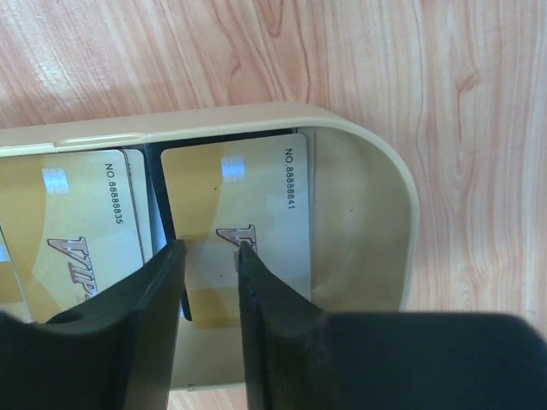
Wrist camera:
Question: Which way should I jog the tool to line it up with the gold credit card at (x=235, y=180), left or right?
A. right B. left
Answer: A. right

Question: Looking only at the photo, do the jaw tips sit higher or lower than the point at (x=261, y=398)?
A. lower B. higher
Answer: B. higher

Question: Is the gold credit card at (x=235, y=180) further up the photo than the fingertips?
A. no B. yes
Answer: B. yes

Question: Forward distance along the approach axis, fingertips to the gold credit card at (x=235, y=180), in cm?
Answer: 1.2 cm

